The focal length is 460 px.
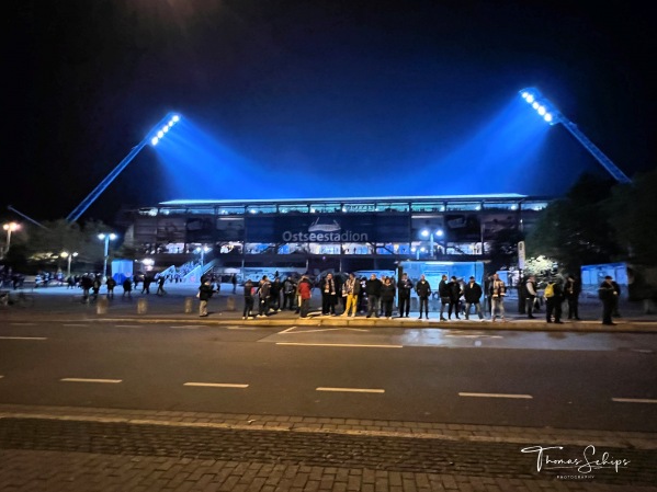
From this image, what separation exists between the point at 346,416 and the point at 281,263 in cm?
7135

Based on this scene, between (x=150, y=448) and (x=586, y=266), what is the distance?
3900 cm

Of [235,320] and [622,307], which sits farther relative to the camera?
[622,307]

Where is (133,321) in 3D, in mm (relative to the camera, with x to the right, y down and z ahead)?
(-7447, 2891, 17474)

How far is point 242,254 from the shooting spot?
7648 cm

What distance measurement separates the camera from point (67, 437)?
482 centimetres

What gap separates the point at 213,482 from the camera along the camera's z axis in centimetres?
375

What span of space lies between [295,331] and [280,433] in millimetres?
9571

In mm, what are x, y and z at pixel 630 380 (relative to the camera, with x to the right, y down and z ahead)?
(5083, 2276, 7732)

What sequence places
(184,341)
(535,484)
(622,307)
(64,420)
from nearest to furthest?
(535,484), (64,420), (184,341), (622,307)

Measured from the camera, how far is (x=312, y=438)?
4.86 m

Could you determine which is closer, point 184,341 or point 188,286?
point 184,341

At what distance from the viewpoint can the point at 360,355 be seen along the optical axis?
10086 millimetres

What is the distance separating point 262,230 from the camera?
79.2 m

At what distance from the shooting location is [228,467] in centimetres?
406

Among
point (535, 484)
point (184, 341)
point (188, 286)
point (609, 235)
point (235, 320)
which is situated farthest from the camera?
point (188, 286)

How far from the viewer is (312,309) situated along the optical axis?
70.5 ft

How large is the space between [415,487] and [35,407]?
529 centimetres

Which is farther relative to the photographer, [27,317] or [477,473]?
[27,317]

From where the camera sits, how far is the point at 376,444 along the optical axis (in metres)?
4.69

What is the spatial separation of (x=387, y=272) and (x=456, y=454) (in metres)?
59.2

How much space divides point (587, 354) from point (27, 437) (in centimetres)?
1044

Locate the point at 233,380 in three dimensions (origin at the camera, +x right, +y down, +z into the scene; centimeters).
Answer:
(-160, 226, 768)
